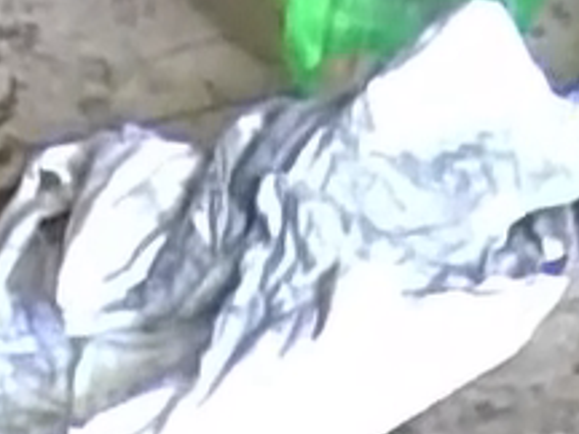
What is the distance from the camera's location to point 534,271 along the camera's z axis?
543 millimetres

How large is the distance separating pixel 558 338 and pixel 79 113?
20.0 centimetres

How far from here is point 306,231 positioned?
51.9cm

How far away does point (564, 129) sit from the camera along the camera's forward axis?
1.840 feet

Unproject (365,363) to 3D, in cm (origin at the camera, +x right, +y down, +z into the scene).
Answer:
(2.3, 4.5, 51.9)

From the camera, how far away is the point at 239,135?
21.25 inches

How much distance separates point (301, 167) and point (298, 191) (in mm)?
12

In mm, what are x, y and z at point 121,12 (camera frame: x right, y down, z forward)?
(-63, -78, 667)

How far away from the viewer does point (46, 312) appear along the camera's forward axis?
0.55 metres

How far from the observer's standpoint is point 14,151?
2.010ft

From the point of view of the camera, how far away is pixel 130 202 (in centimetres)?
54.1

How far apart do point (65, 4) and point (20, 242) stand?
0.481ft

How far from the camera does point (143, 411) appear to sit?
49.6 centimetres

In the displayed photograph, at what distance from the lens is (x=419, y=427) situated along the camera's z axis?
521mm

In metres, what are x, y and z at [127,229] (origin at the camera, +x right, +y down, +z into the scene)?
(-0.051, 0.004, 0.542)
